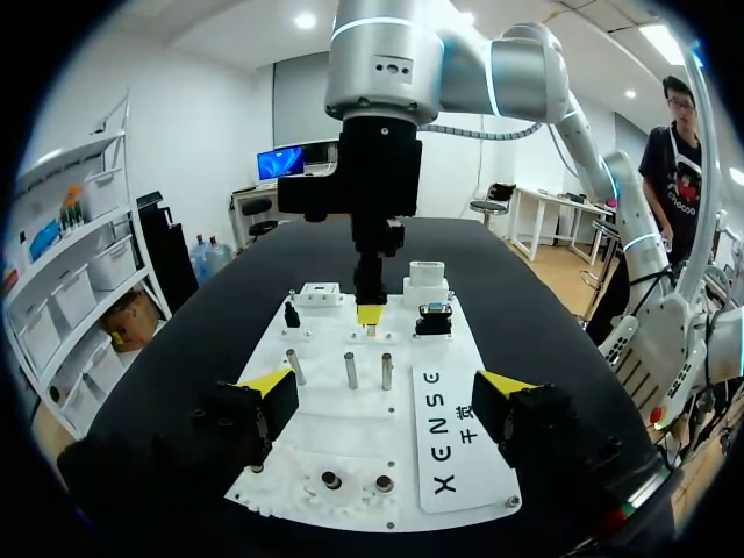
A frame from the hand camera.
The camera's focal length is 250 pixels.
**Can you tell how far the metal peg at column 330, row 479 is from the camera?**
The camera sees the metal peg at column 330, row 479 at a depth of 3.9 inches.

